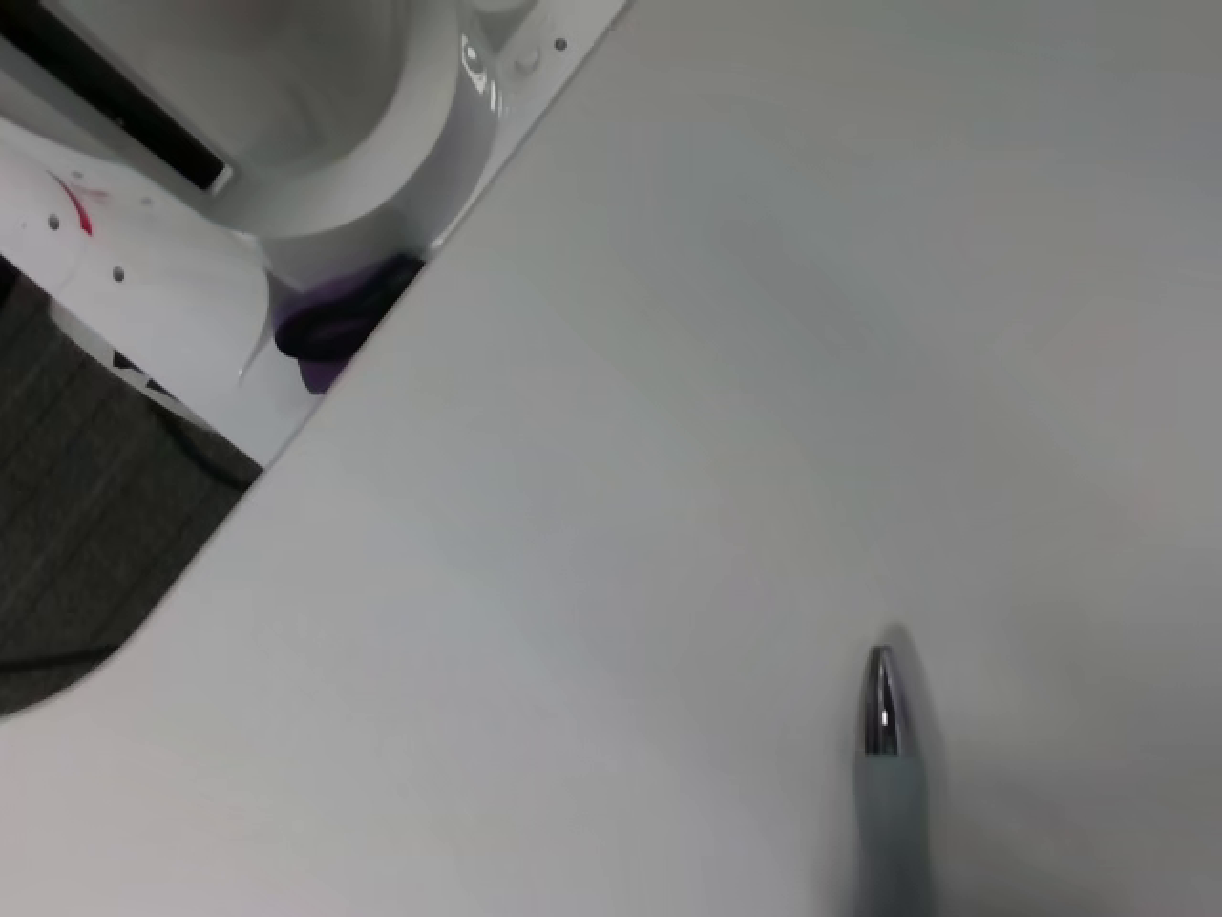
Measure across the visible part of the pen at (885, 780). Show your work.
Physical span ~ 1.1 cm
Edges: (854, 781), (926, 780)
Apparent span = sqrt((926 - 854)**2 + (781 - 780)**2) = 72 px
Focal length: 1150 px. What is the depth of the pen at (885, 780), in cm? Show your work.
Depth = focal length * physical span / apparent span = 1150 * 1.1 / 72 = 17.6 cm
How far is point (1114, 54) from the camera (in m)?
0.20
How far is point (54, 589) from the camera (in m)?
1.02
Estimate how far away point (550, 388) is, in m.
0.20
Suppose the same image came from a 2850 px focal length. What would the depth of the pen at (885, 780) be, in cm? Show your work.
Depth = focal length * physical span / apparent span = 2850 * 1.1 / 72 = 43.5 cm
